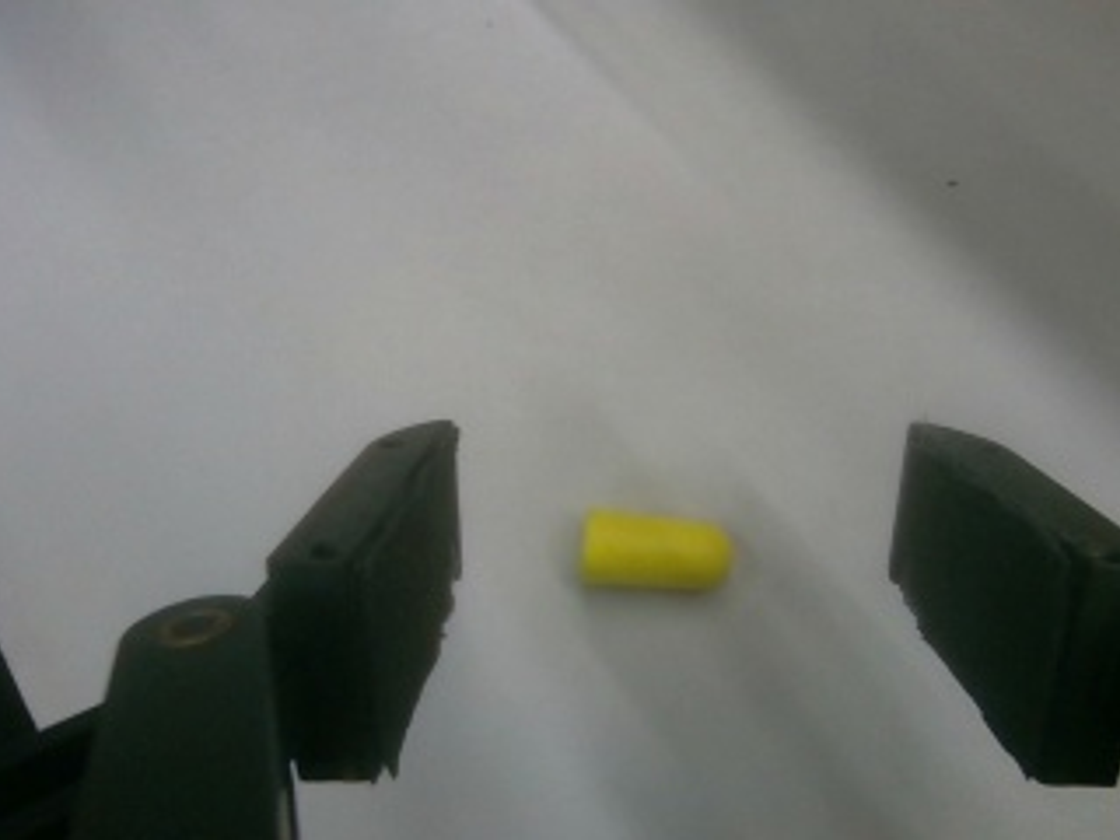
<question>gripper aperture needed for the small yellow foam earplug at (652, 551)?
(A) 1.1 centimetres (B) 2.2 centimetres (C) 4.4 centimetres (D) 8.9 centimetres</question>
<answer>A</answer>
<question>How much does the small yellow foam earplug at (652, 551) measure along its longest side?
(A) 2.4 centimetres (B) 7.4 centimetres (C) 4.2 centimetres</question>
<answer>A</answer>
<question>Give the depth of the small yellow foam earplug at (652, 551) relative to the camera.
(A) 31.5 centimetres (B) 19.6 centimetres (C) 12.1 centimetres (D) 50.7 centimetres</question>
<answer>C</answer>
